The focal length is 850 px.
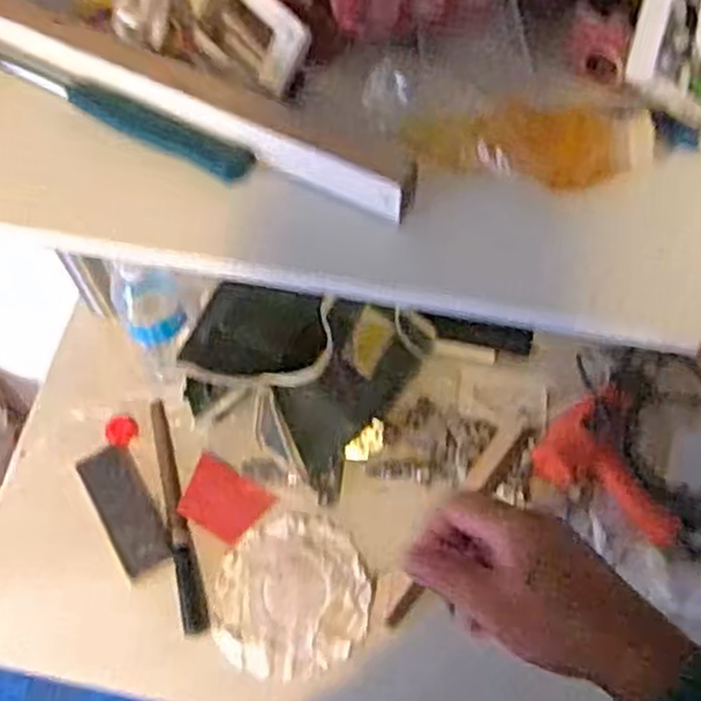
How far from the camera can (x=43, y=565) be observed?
1064 mm

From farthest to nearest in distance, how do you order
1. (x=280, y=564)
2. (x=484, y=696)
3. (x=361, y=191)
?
(x=280, y=564)
(x=484, y=696)
(x=361, y=191)

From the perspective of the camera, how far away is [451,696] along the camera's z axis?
94.7 centimetres

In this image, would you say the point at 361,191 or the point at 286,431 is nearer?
the point at 361,191

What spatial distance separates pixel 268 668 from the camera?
0.982m

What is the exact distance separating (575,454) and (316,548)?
343mm

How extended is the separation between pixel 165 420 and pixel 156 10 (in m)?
0.670

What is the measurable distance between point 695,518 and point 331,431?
451mm

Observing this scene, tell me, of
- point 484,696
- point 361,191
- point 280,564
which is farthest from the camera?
point 280,564

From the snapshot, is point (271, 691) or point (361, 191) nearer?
point (361, 191)

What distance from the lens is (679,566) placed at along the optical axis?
1004 millimetres

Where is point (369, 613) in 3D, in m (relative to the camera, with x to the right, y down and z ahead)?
(0.022, 0.312, 1.001)

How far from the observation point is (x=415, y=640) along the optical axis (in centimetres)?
98.2

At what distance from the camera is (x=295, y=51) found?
0.519m

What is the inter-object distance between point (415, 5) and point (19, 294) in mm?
1453

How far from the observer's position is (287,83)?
1.735 ft

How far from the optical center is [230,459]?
3.606 ft

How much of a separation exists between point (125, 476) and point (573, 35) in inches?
30.38

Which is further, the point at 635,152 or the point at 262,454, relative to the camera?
the point at 262,454

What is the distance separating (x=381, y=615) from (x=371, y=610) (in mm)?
12

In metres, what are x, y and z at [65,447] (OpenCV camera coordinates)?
(-0.375, 0.128, 1.105)

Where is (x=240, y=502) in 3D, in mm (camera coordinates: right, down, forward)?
(-143, 197, 1095)

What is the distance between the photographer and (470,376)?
111.7 centimetres
